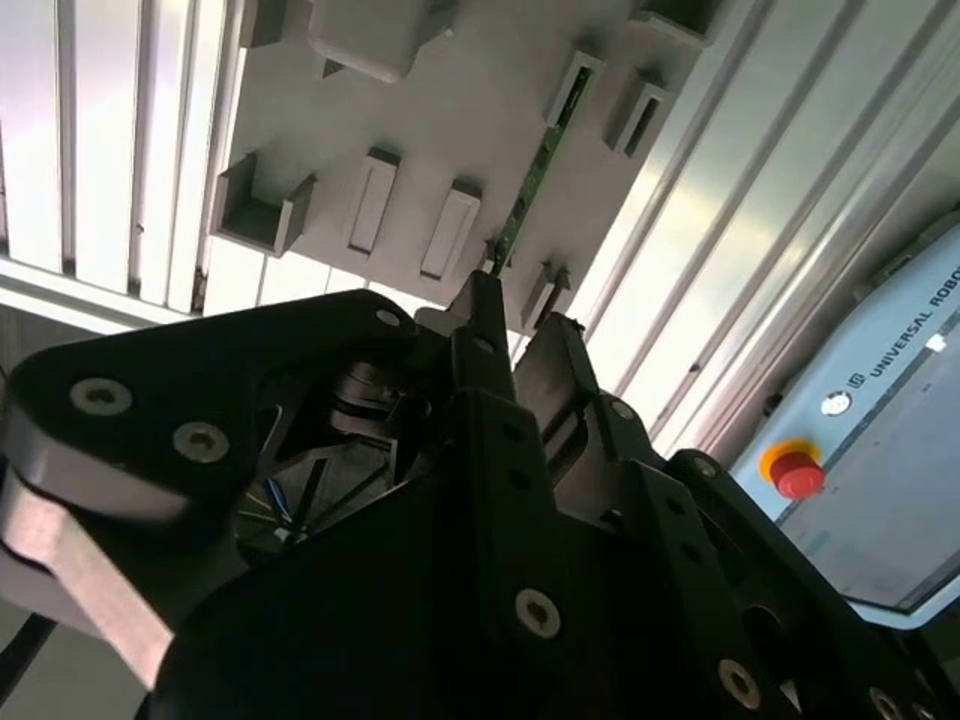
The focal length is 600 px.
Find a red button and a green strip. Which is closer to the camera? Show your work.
Red button: pixel (798, 479), depth ≈ 35.8 cm
Green strip: pixel (555, 134), depth ≈ 29.8 cm
Compare the depths: 29.8 < 35.8
Closer to the camera: green strip
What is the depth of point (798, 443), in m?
0.367
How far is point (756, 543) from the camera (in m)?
0.104
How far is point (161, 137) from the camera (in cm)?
32.3
